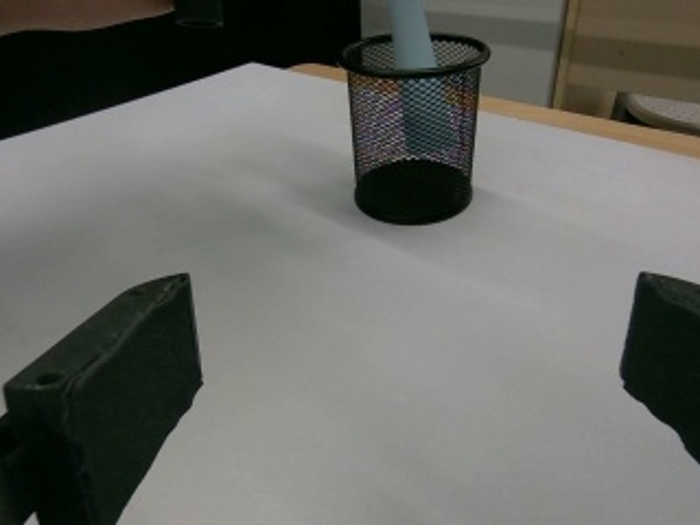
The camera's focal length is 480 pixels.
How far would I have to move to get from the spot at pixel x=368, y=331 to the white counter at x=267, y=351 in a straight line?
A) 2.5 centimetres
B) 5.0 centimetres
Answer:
B) 5.0 centimetres
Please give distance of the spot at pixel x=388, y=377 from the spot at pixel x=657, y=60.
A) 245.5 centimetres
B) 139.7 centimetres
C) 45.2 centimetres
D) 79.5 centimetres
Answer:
B) 139.7 centimetres
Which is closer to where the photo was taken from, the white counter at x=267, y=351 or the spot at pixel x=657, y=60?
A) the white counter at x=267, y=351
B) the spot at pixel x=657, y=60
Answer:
A) the white counter at x=267, y=351
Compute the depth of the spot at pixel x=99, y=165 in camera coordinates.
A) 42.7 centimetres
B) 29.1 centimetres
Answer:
A) 42.7 centimetres
